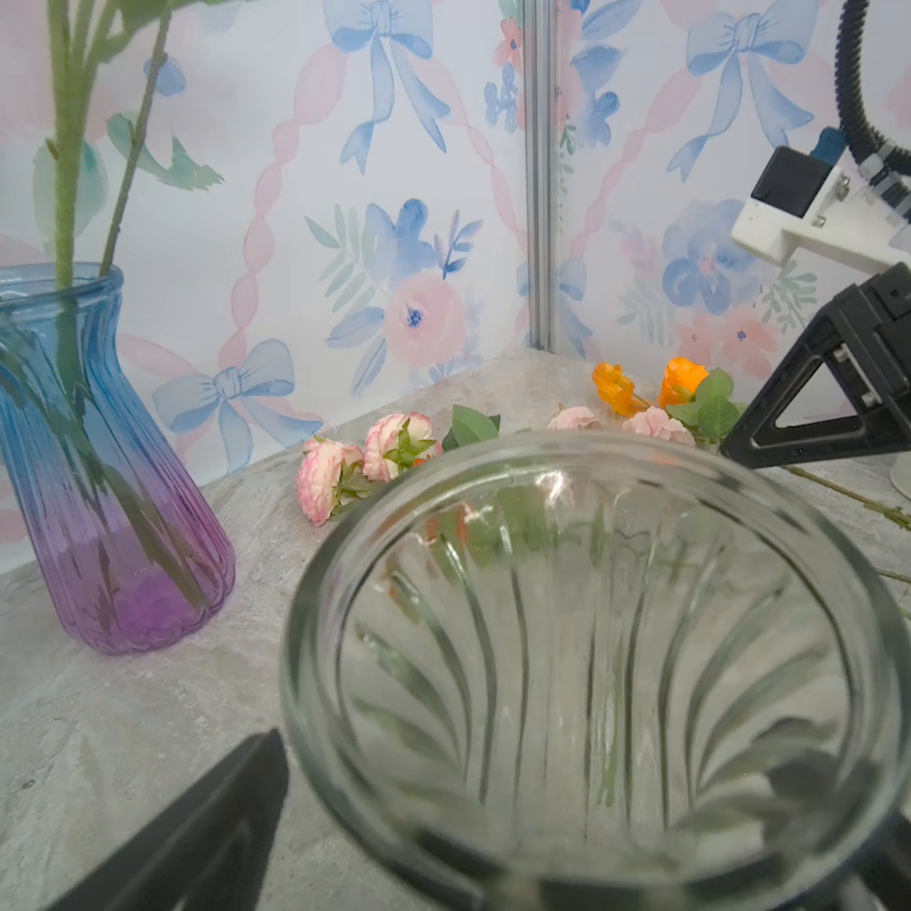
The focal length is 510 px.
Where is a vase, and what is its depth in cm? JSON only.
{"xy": [132, 545], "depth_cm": 33.0}
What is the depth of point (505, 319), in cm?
84.0
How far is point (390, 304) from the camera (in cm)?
66.9
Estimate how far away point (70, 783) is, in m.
0.277
